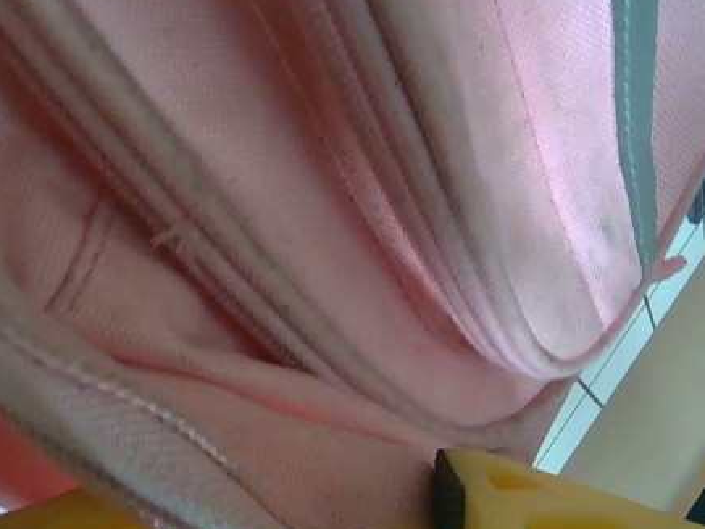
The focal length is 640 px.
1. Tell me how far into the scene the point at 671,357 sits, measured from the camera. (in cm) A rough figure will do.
75
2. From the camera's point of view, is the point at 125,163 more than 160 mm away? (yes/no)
No
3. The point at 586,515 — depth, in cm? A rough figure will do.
7
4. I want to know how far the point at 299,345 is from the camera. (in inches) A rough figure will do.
3
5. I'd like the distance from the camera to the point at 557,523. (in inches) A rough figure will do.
3
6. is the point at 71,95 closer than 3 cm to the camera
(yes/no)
No
